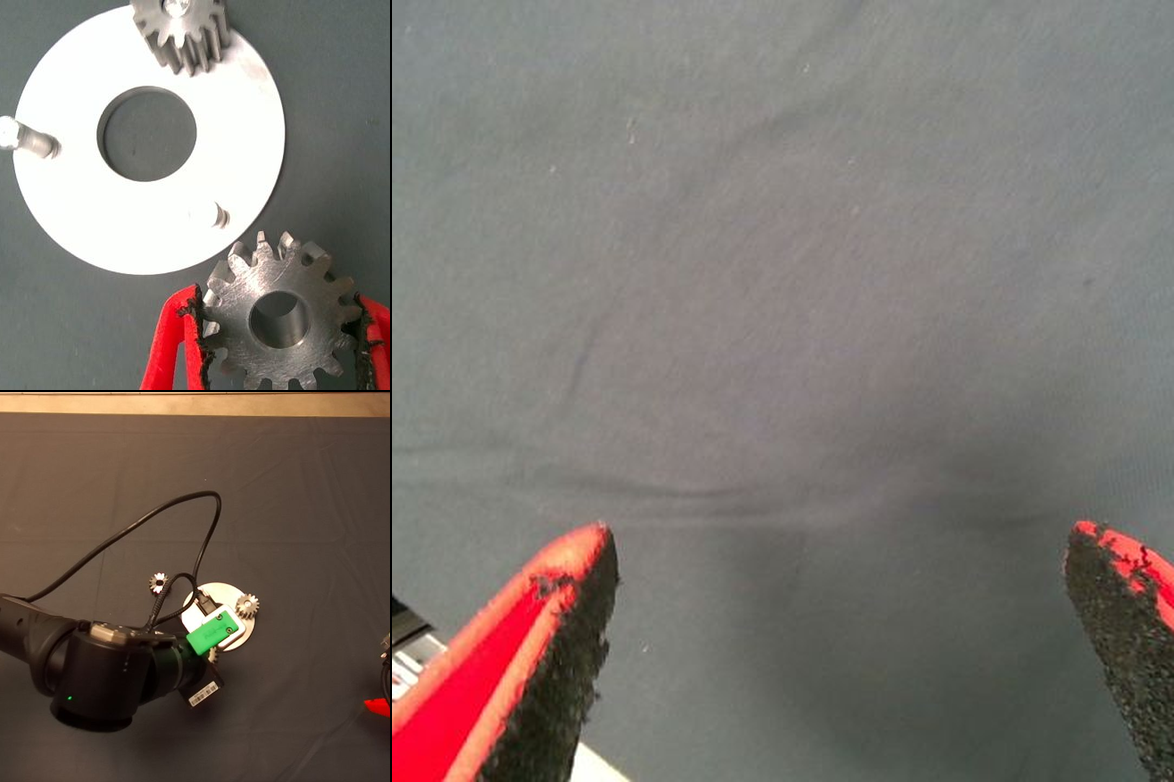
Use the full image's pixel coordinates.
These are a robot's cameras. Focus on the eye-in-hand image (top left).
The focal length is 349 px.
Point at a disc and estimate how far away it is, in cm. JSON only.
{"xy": [71, 201], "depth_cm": 16.6}
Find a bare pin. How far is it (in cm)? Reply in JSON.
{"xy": [217, 215], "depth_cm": 15.4}
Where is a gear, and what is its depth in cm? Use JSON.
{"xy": [280, 324], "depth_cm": 9.5}
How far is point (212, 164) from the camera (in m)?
0.166
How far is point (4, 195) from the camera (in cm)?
17.4
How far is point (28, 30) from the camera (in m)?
0.181
